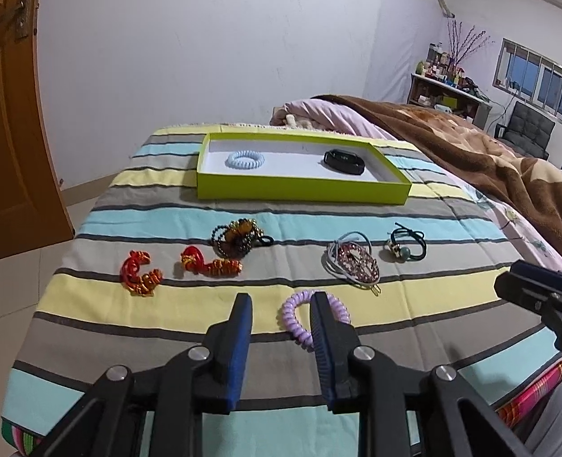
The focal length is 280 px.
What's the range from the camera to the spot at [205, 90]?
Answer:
1.224 metres.
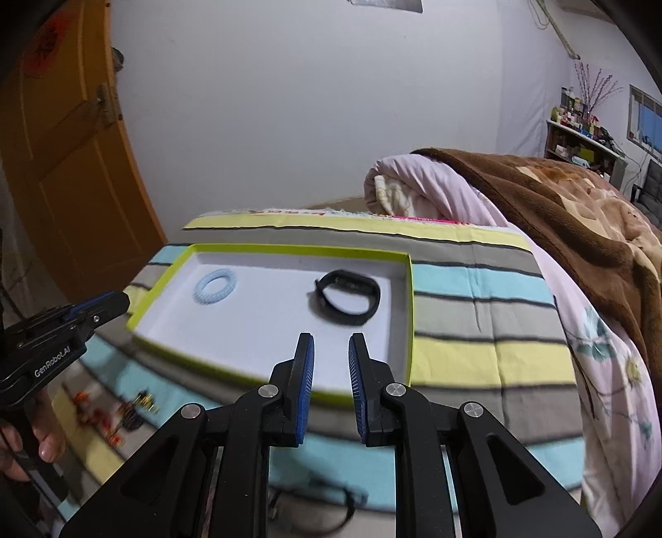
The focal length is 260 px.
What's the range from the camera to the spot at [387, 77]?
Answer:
0.944 metres.
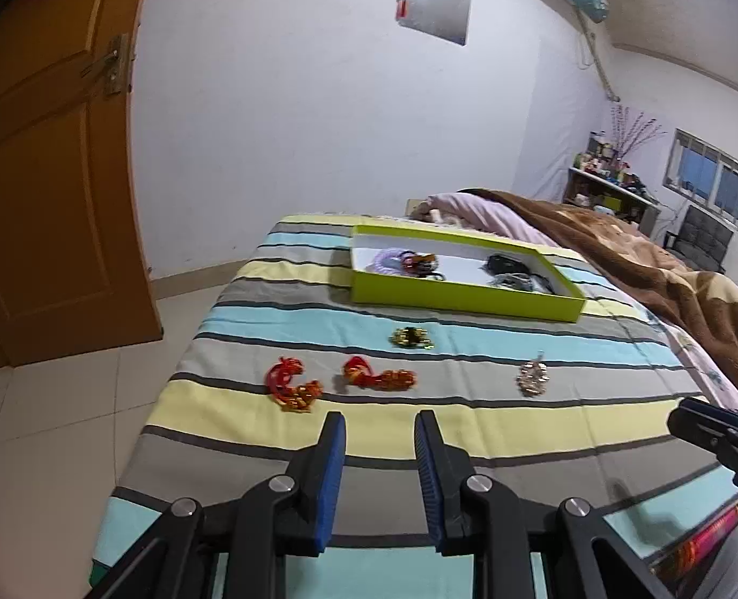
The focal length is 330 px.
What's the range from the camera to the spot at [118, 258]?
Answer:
0.781 metres.
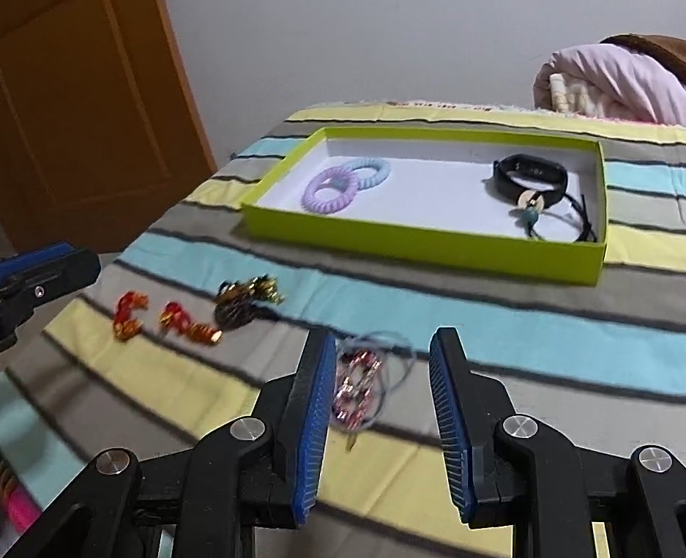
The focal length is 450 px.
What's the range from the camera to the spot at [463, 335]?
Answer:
0.259 metres.
